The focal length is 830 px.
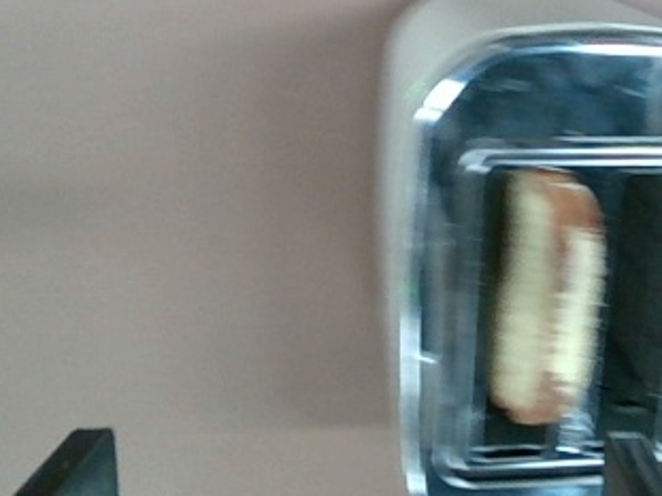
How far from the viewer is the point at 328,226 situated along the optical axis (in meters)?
0.526

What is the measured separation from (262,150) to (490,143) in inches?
8.36

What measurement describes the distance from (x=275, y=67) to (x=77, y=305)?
19.9cm

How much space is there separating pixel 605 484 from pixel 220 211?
397 mm

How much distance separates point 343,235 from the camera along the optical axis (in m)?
0.529

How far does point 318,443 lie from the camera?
0.594 m

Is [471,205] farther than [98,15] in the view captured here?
No

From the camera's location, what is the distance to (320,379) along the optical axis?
1.880 ft

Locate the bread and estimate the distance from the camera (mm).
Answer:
(548, 286), 325 mm

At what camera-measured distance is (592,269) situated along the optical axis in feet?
1.034

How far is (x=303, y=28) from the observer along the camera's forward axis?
475mm

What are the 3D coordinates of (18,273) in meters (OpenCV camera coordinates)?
(-0.192, 0.014, 0.537)

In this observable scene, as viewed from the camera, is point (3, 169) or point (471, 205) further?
point (3, 169)

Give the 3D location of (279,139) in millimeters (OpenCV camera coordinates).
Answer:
(-30, -66, 502)

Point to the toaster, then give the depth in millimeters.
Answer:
(586,73), 307 millimeters

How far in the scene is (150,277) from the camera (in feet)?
1.769

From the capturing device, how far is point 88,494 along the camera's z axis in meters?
0.147

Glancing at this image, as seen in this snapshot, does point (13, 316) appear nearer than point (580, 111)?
No

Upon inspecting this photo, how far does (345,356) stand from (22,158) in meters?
0.238
